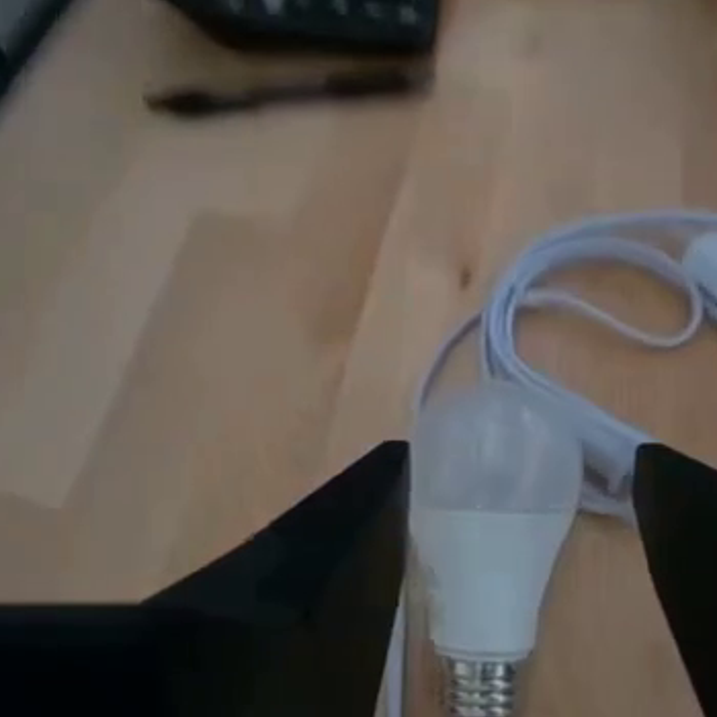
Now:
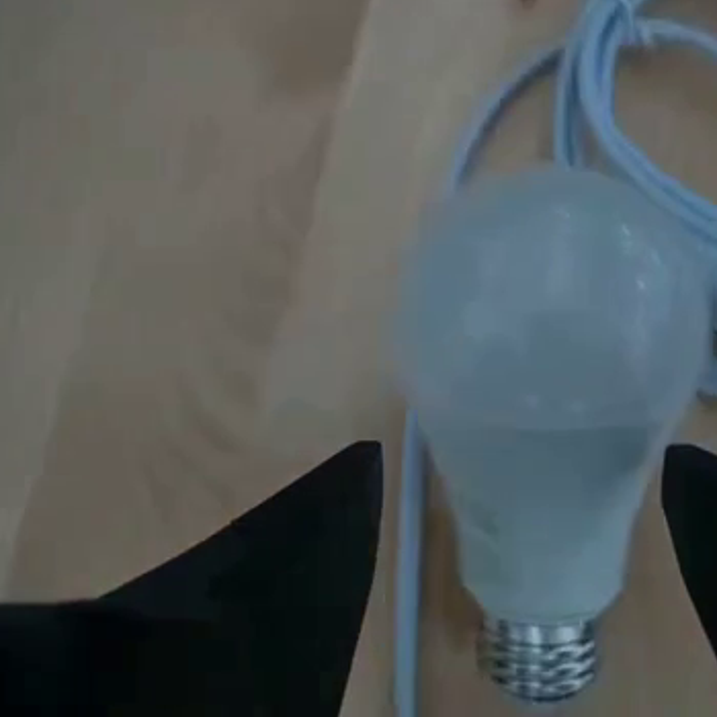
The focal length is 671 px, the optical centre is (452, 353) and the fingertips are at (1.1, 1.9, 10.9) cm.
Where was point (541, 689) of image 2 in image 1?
[478, 712]
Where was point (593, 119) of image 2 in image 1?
[499, 353]
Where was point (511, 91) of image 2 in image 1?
[452, 339]
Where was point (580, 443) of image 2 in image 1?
[509, 532]
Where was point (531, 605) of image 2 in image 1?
[474, 645]
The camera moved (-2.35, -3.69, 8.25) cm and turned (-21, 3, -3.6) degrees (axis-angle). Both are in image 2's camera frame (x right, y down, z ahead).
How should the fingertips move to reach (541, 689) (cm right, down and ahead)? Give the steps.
In image 1: (478, 712)
Lens distortion: small
Without the rotation = (478, 712) rotated by (21, -3, 3.6) degrees = (429, 437)
Shift in y = 437 - 689 = -252 px
Pixels from centre = 437 - 353 = 84 px
Depth = (focal length × move down - pixels from centre × move ahead) / shift = (671 × (-3.69) - 84 × 8.25) / (-252) = (-2475.99 - 693) / (-252) = -3168.99 / (-252) = 12.6 cm
Right of the camera = (x - centre x) × depth / focal length = (541 - 452) × 12.6 / 671 = 1.7 cm
Down from the camera = (y - centre y) × depth / focal length = (689 - 353) × 12.6 / 671 = 6.3 cm
Offset = (right, down, depth) - fingertips = (1.7, 6.3, 12.6) - (1.1, 1.9, 10.9) = (0.6, 4.4, 1.7) cm
Would closing now pinch that exact spot? no
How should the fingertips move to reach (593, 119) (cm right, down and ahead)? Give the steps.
In image 1: (499, 353)
Lens distortion: small
Without the rotation = (499, 353) rotated by (21, -3, 3.6) degrees = (474, 98)
Shift in x = 474 - 593 = -119 px
Pixels from centre = 474 - 452 = 22 px
Depth = (focal length × move right - pixels from centre × move ahead) / shift = (671 × (-2.35) - 22 × 8.25) / (-119) = (-1576.85 - 181.5) / (-119) = -1758.35 / (-119) = 14.8 cm
Right of the camera = (x - centre x) × depth / focal length = (593 - 452) × 14.8 / 671 = 3.1 cm
Down from the camera = (y - centre y) × depth / focal length = (119 - 353) × 14.8 / 671 = -5.2 cm
Offset = (right, down, depth) - fingertips = (3.1, -5.2, 14.8) - (1.1, 1.9, 10.9) = (2.0, -7.1, 3.9) cm
Would closing now pinch that exact spot? no
